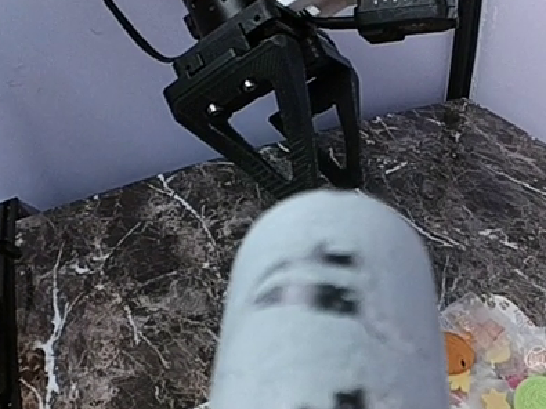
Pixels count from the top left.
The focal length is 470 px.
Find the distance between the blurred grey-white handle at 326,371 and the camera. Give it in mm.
about 65 millimeters
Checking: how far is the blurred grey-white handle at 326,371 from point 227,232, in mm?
about 421 millimeters
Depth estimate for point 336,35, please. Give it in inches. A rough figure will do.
about 25 inches
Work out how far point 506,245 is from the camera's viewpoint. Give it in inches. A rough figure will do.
about 17 inches
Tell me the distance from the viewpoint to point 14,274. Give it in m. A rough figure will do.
about 0.45 meters
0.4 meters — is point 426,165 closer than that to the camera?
no
